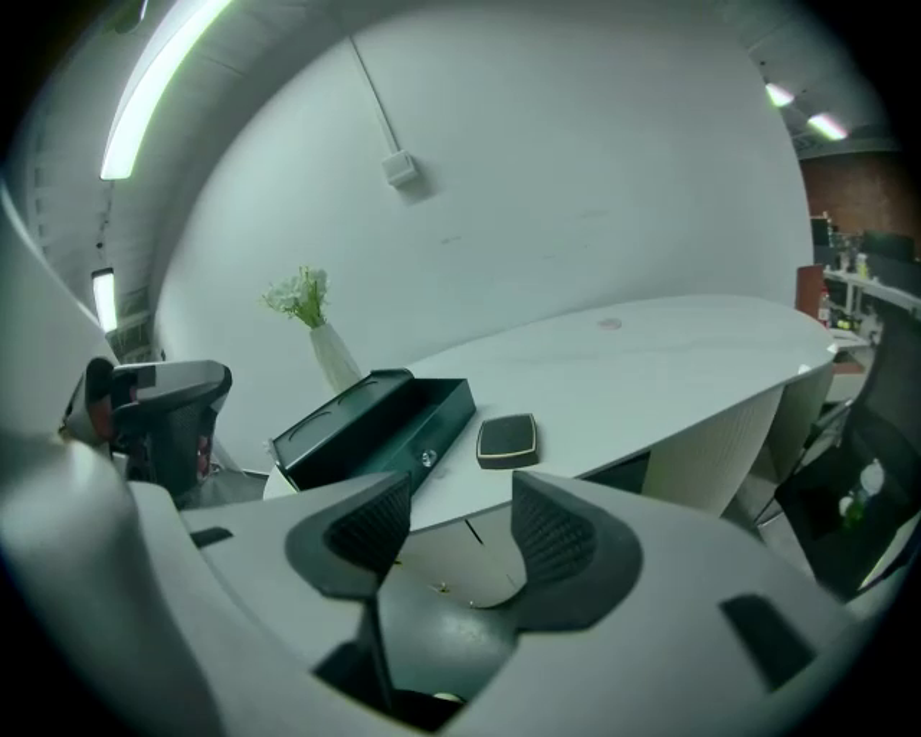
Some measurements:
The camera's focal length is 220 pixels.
| the compact width (real) (inches) | 2.5 |
| the compact distance from viewpoint (inches) | 8.7 |
